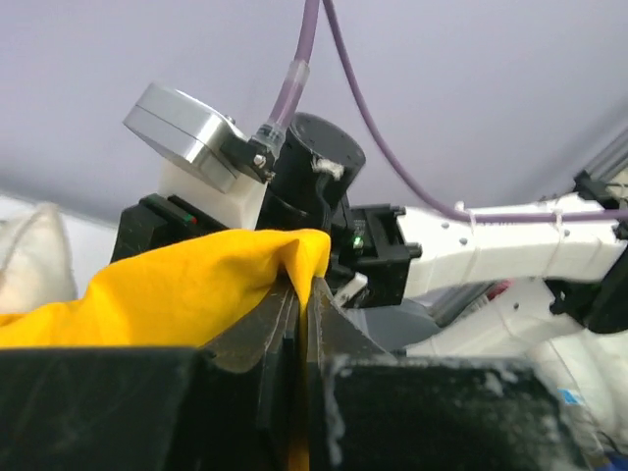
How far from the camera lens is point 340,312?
104 millimetres

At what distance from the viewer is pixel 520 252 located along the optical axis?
0.30 metres

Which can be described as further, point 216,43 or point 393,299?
point 216,43

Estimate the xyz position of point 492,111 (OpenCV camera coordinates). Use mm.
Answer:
(254, -187, 557)

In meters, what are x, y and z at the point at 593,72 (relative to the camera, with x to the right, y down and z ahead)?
(0.385, -0.234, 0.532)

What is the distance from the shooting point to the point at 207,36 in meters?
0.47

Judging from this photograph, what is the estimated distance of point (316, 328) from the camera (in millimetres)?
91

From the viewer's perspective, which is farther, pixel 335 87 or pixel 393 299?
pixel 335 87

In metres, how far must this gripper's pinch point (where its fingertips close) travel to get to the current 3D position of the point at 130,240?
0.10

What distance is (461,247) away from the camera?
293 millimetres

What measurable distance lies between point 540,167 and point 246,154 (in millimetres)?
618

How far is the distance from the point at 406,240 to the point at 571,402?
89.8cm

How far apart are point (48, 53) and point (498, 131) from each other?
0.62 meters

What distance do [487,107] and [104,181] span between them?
0.59 metres

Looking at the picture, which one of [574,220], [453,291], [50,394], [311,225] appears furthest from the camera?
[453,291]

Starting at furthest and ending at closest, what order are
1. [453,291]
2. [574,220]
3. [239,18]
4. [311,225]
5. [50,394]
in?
[453,291] → [239,18] → [574,220] → [311,225] → [50,394]

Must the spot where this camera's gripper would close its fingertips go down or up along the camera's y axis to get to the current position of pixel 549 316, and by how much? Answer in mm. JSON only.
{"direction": "down", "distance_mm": 59}

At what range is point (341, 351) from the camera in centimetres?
7.8

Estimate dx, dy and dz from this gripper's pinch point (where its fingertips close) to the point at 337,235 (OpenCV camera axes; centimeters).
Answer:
(1.8, -1.9, 11.7)

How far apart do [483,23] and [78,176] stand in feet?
2.00

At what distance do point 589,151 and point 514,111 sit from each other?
0.550ft

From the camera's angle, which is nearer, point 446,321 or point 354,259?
point 354,259

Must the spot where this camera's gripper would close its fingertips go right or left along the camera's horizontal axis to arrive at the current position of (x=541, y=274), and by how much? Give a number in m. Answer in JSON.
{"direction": "right", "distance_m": 0.194}

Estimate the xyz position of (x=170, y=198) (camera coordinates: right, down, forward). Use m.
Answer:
(-0.077, -0.021, 0.199)

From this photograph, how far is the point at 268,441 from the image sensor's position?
6.7cm

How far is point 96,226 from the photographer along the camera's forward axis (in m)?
0.59

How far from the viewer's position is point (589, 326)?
355 millimetres
